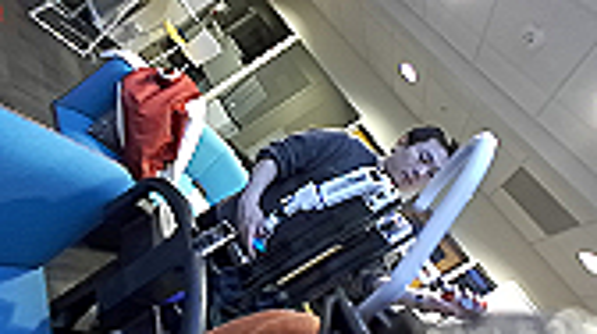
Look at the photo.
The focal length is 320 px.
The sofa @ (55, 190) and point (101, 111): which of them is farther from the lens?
point (101, 111)
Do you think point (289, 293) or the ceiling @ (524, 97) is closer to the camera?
point (289, 293)
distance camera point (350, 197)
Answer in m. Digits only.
0.85
